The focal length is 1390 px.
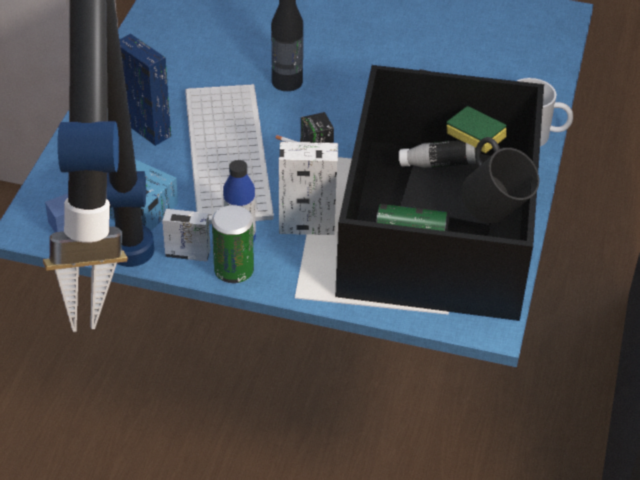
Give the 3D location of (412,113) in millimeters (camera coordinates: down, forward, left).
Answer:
(-225, 2471, -164)

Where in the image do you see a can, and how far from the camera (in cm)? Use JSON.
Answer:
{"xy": [233, 244], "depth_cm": 221.3}

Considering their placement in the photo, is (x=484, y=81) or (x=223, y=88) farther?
(x=223, y=88)

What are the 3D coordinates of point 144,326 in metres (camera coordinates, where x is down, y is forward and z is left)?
(0.205, 3.303, 0.417)

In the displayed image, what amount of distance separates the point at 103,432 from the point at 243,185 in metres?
1.034

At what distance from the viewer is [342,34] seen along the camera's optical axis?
2.769m

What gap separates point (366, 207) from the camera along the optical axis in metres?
2.409

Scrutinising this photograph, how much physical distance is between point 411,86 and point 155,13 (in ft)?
2.126

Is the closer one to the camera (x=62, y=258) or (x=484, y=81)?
(x=62, y=258)

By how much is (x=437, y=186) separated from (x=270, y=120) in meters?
0.368

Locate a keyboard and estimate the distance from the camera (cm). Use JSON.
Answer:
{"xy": [224, 141], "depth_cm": 250.7}

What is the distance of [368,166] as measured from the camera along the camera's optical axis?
2484mm

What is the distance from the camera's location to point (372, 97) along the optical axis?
2.399 metres

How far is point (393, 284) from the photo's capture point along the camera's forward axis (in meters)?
2.219

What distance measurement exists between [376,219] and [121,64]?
0.538 m

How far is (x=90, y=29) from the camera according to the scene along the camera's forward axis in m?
1.668

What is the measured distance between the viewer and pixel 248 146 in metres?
2.503

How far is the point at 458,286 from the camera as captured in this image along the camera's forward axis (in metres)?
2.199

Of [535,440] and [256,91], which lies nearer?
[256,91]
